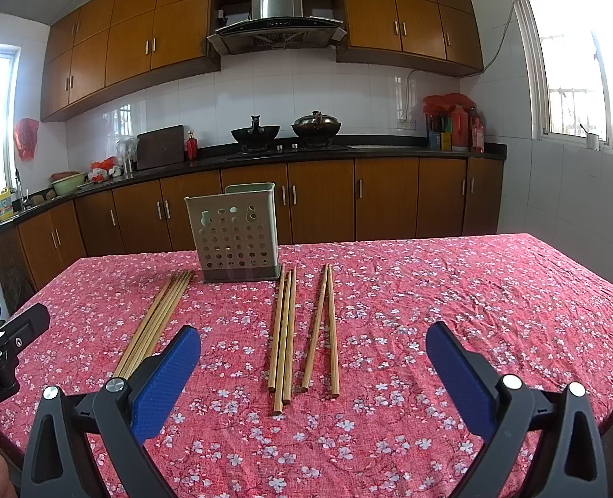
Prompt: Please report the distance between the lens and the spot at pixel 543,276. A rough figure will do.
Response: 346 mm

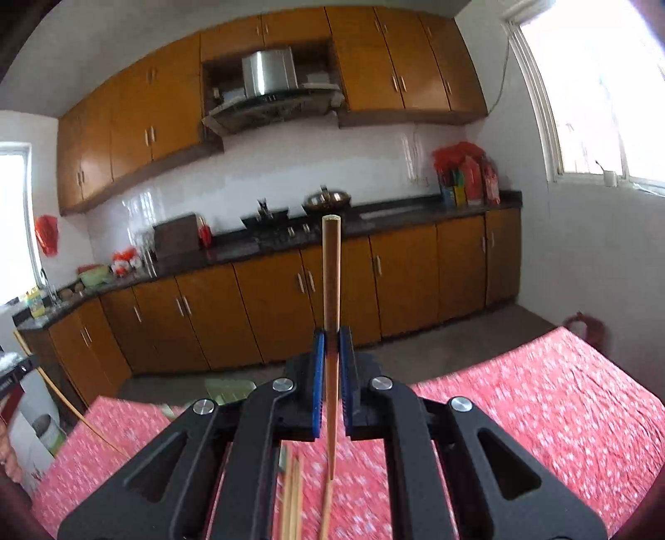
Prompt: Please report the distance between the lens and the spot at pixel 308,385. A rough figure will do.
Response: 77 mm

